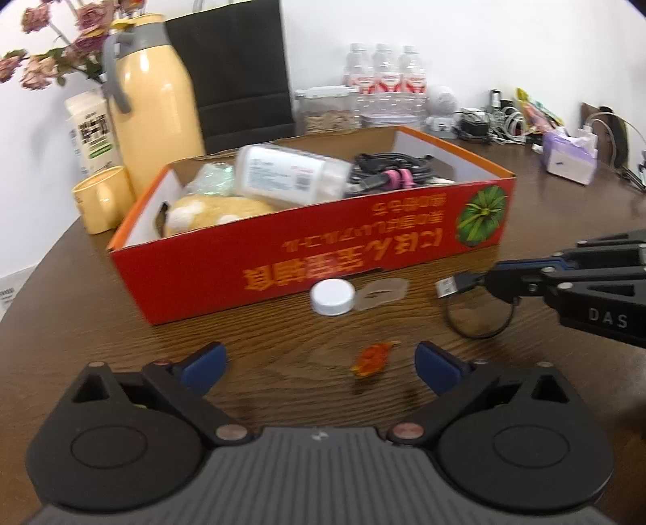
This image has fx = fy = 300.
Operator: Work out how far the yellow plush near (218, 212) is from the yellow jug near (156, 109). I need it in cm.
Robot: About 28.1 cm.
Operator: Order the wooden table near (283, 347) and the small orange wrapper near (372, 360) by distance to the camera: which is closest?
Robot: The small orange wrapper.
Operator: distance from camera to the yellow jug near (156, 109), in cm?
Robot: About 33.9 cm.
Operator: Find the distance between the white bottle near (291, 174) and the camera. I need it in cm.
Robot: About 20.4 cm.
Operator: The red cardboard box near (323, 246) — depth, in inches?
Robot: About 8.0 in.
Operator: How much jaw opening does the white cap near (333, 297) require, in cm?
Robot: About 3.1 cm.
